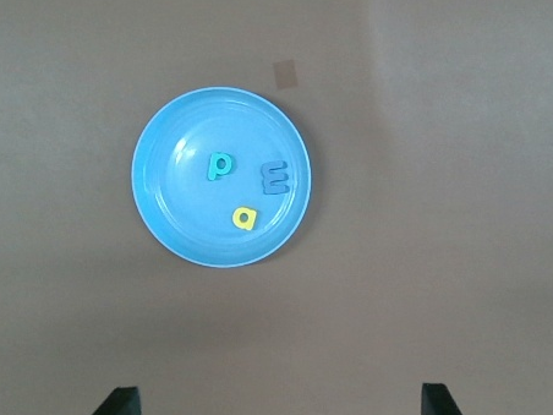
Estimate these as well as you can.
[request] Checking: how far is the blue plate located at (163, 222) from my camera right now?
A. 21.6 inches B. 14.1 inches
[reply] A
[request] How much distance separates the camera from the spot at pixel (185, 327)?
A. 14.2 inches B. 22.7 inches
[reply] B
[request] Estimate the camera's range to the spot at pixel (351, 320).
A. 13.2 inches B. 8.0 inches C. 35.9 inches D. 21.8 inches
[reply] D
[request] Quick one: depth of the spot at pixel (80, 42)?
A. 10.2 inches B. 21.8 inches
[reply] B
